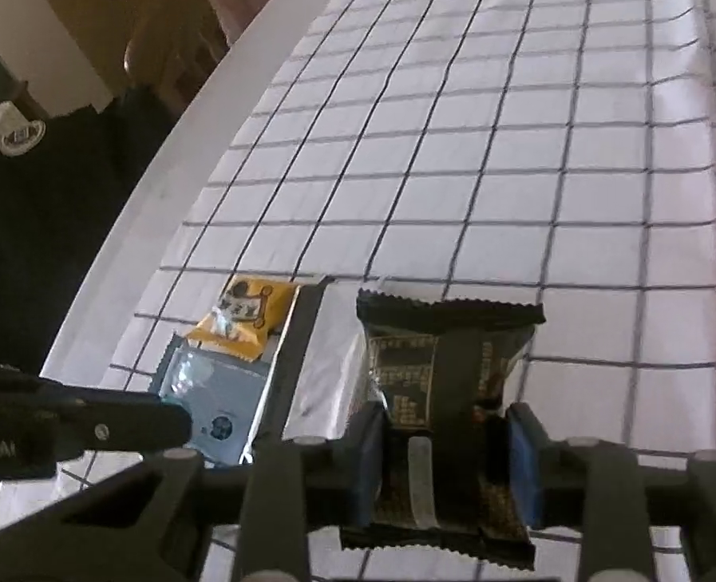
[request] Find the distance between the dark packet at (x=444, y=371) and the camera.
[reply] 13.0 cm
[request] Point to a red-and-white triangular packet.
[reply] I'd need a view that shows the red-and-white triangular packet, and this one doesn't.
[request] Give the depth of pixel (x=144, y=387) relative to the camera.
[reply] 33.8 cm
